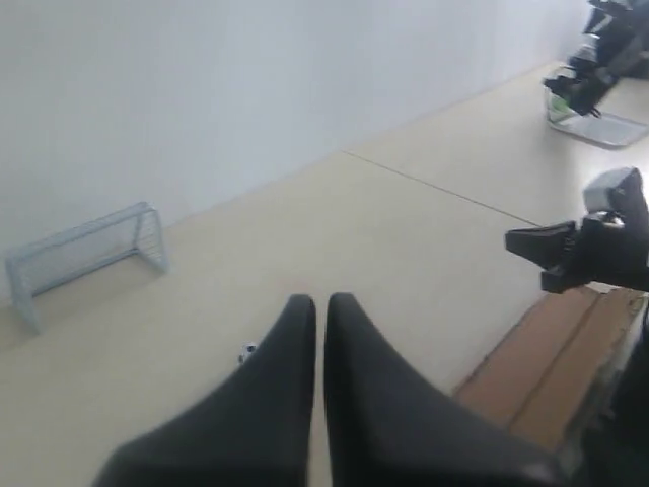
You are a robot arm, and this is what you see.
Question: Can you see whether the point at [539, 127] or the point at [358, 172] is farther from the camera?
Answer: The point at [539, 127].

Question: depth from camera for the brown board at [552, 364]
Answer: 61.6 cm.

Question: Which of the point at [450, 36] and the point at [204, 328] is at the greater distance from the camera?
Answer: The point at [450, 36].

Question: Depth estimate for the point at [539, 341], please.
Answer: 65.0 cm.

